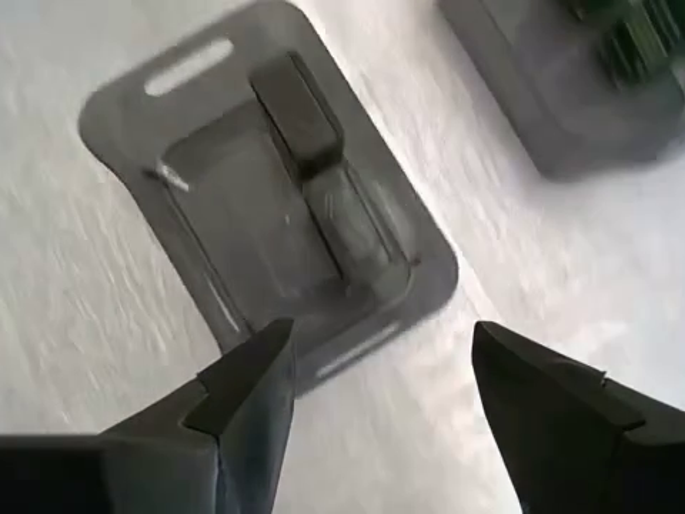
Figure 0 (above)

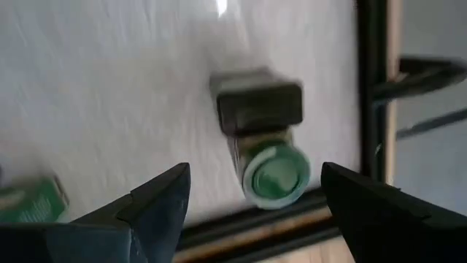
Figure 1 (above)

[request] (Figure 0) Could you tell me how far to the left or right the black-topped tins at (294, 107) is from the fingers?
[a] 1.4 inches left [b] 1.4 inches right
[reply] a
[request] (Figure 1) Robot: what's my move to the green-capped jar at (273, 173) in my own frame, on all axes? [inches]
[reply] 0.5 inches right, 0.8 inches down, 1.3 inches forward
